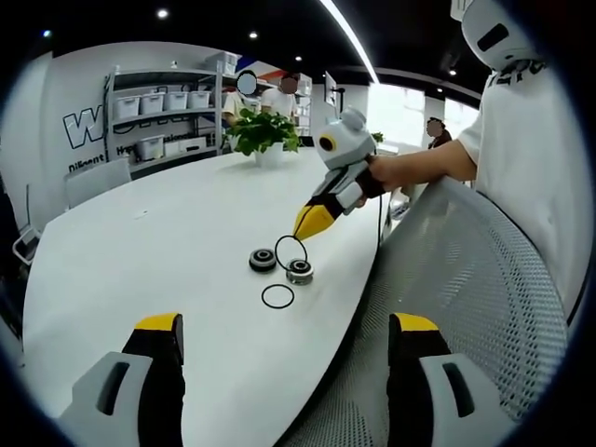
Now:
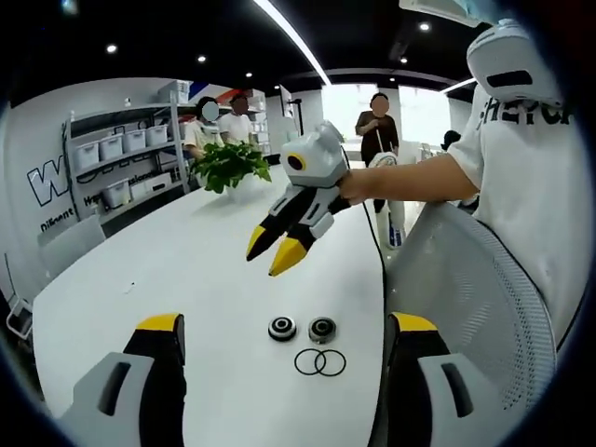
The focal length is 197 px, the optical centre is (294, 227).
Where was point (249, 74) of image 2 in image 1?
[298, 58]
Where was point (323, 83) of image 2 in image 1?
[371, 80]
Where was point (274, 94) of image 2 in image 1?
[321, 82]
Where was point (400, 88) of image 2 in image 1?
[447, 100]
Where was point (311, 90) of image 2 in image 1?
[359, 85]
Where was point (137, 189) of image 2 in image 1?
[171, 147]
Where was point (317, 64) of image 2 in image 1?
[366, 60]
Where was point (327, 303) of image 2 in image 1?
[315, 252]
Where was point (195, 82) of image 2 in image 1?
[243, 57]
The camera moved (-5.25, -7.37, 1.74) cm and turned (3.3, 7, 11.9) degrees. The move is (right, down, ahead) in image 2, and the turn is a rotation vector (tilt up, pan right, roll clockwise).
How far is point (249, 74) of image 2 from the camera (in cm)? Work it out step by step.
In image 1: (298, 58)
Lens distortion: too large to triangulate
Depth ≈ 343.9 cm
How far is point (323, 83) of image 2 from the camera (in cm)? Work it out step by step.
In image 1: (371, 80)
Lens distortion: too large to triangulate
Depth ≈ 452.4 cm
